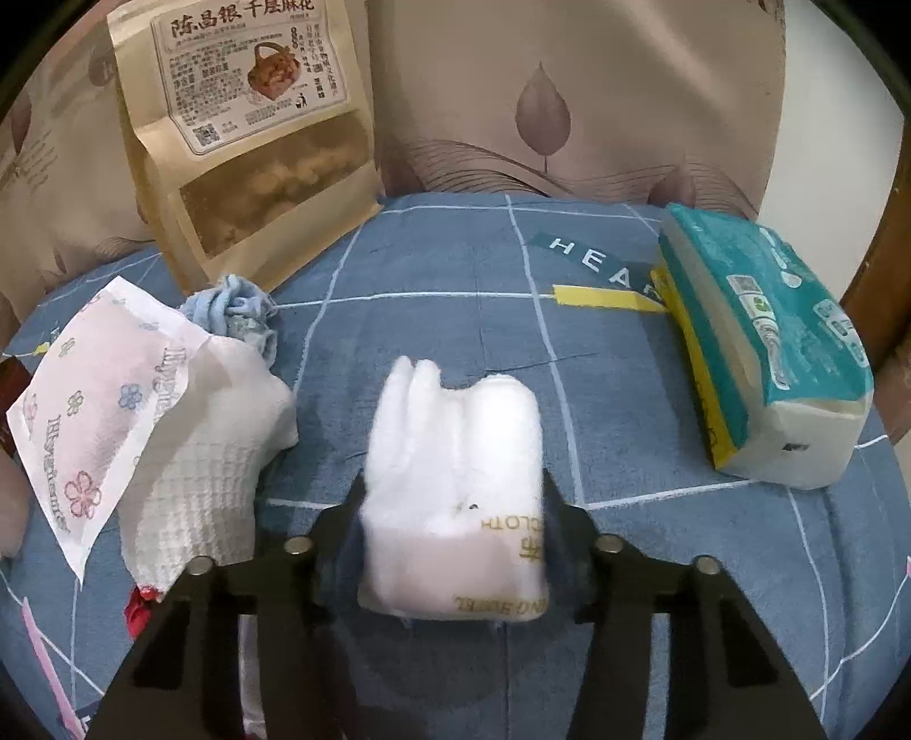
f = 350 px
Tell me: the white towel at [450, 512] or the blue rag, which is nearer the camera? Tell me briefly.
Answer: It's the white towel.
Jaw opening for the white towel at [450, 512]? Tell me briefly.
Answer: It measures about 53 millimetres.
